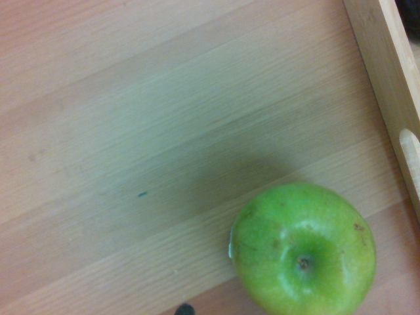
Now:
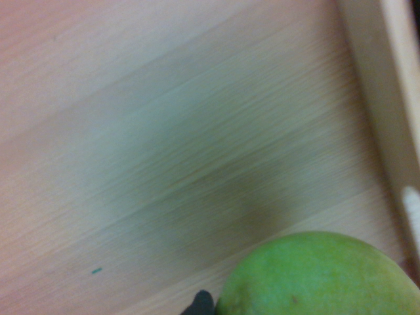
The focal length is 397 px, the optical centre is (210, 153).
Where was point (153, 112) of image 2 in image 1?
[200, 66]
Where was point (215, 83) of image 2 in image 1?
[250, 45]
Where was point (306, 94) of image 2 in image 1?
[320, 58]
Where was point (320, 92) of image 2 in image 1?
[331, 57]
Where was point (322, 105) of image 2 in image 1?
[332, 68]
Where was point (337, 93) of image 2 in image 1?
[344, 58]
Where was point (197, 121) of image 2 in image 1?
[234, 75]
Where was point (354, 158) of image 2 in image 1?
[356, 111]
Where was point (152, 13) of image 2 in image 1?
out of view
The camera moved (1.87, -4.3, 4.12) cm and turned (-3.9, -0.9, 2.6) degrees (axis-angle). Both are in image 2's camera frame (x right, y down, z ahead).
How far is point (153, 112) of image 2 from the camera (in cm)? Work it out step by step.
In image 1: (200, 66)
Lens distortion: small
With the camera's turn undone = (200, 66) rotated by (3.9, 0.9, -2.6) degrees = (201, 38)
Disparity in y = 38 - 112 = -74 px
Pixels from centre = 38 - 153 = -115 px
Depth = (focal length * move down - pixels from centre * move ahead) / disparity = (397 * (-4.3) - (-115) * 4.12) / (-74) = (-1707.1 - (-473.8)) / (-74) = -1233.3 / (-74) = 16.7 cm
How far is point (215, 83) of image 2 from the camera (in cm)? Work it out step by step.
In image 1: (250, 45)
Lens distortion: small
With the camera's turn undone = (250, 45) rotated by (3.9, 0.9, -2.6) degrees = (252, 13)
Disparity in y = 13 - 83 = -70 px
Pixels from centre = 13 - 153 = -140 px
Depth = (focal length * move down - pixels from centre * move ahead) / disparity = (397 * (-4.3) - (-140) * 4.12) / (-70) = (-1707.1 - (-576.8)) / (-70) = -1130.3 / (-70) = 16.1 cm
